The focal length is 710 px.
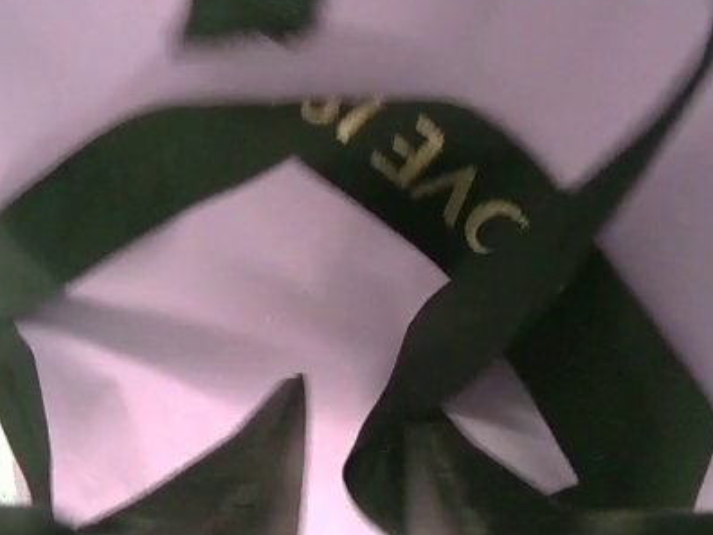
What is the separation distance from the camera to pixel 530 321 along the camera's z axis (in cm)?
11.8

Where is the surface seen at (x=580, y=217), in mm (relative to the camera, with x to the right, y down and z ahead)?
(34, -7, 106)

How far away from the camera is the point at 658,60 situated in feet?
0.30

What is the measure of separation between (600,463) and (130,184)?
108 mm

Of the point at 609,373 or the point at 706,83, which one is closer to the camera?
the point at 706,83

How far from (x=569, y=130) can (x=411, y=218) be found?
0.03 meters

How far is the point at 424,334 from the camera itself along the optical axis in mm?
130

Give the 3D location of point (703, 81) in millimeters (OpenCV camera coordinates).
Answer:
(44, -23, 90)

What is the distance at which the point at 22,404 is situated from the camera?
0.702ft

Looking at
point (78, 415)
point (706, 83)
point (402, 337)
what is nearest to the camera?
point (706, 83)

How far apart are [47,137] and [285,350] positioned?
68mm

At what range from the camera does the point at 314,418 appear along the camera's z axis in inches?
6.28

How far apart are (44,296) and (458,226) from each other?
0.12 metres

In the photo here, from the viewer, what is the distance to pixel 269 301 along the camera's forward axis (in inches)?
5.84

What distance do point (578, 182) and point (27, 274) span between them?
139mm

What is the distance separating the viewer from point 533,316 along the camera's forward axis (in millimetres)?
117

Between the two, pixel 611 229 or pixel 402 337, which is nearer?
pixel 611 229

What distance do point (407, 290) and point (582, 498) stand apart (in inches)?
2.00

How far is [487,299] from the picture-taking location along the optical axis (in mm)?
120

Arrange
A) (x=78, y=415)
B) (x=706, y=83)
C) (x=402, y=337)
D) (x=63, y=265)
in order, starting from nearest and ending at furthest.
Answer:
(x=706, y=83), (x=402, y=337), (x=63, y=265), (x=78, y=415)

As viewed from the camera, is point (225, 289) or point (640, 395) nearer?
point (640, 395)

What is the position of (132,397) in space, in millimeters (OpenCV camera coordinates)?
(-61, 35, 192)

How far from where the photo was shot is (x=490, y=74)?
0.10m
